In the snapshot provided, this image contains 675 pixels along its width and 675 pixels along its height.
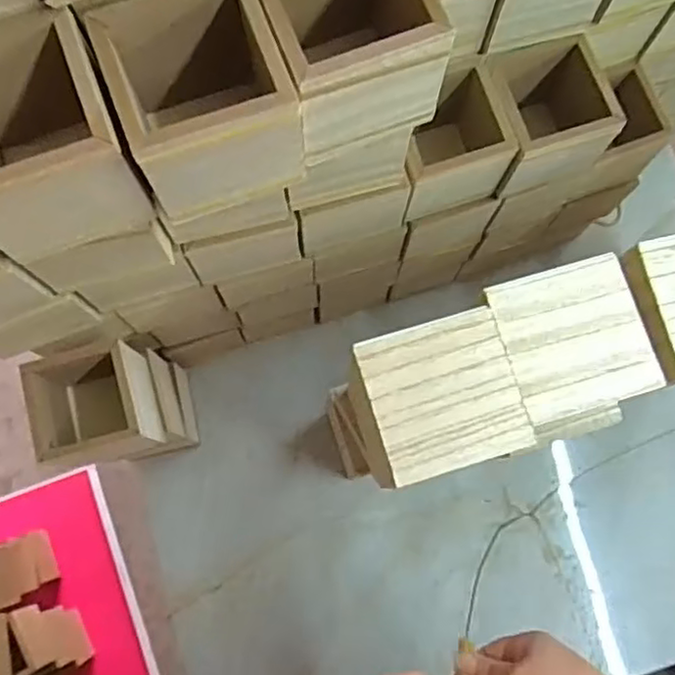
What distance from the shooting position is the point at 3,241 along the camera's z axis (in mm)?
388

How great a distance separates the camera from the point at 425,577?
0.863m

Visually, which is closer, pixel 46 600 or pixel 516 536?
pixel 516 536

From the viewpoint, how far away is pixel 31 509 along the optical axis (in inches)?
53.16

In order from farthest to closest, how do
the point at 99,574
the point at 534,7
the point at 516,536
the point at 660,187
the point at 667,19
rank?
1. the point at 99,574
2. the point at 660,187
3. the point at 516,536
4. the point at 667,19
5. the point at 534,7

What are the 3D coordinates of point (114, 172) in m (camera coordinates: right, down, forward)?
(-0.118, -0.088, 0.359)

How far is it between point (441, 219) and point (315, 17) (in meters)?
0.267

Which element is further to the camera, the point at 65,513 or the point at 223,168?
the point at 65,513

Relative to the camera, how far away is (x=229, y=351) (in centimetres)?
87.8

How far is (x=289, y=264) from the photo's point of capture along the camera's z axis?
621 mm

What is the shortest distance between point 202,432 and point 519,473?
41.6cm

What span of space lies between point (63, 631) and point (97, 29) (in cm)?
111.6

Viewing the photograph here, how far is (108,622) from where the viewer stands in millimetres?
1347

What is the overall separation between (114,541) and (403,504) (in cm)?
75.5

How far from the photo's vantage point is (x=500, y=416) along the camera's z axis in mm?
410

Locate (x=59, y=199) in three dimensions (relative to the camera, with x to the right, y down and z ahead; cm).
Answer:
(-15.2, -7.6, 37.0)

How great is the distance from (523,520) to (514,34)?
57.5 centimetres

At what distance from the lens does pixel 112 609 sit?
1.351 meters

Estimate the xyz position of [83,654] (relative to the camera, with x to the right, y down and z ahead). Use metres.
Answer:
(-0.466, 0.582, 1.242)

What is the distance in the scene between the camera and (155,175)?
364mm

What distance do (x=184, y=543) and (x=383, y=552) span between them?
25.7 cm

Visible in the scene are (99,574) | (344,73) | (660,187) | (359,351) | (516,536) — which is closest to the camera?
(344,73)

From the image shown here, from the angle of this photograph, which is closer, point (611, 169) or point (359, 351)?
point (359, 351)
